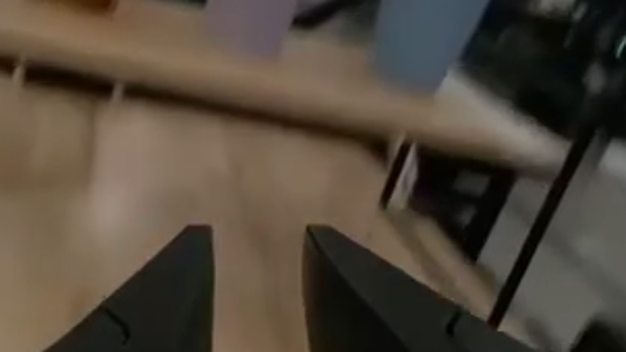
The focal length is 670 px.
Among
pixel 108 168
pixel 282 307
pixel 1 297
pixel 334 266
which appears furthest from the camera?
pixel 108 168

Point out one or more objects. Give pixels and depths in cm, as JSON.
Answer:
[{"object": "shelf", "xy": [226, 69], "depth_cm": 41.4}]

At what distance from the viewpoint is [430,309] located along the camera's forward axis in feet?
0.26

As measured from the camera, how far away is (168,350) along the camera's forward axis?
65 mm

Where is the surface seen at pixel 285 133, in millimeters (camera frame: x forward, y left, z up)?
(807, 37, 51)

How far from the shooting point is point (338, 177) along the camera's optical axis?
0.73 metres

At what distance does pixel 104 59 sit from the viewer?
0.36 metres

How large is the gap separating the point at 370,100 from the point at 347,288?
37.0cm

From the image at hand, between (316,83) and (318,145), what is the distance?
356 mm

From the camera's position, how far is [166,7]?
0.52 meters

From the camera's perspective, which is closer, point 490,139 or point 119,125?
point 490,139

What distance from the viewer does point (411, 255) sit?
61.1cm

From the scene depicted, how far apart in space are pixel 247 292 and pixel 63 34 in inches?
8.42

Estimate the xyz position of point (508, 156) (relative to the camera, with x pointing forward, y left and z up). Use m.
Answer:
(0.456, -0.123, 0.013)

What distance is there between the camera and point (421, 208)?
707 mm

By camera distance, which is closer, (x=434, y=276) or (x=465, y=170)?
(x=434, y=276)

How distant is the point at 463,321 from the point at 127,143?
586mm

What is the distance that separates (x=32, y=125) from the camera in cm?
59.1
